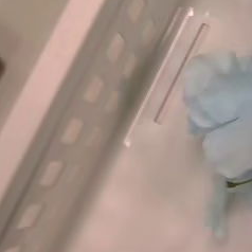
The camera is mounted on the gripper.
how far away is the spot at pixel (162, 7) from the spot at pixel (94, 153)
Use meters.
0.106
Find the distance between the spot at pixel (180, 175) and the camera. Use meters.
0.283
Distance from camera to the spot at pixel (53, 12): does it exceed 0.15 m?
yes
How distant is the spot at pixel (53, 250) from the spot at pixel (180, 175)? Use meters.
0.100
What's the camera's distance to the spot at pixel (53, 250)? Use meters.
0.287
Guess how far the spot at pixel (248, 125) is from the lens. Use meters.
0.231
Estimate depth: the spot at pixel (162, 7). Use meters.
0.265
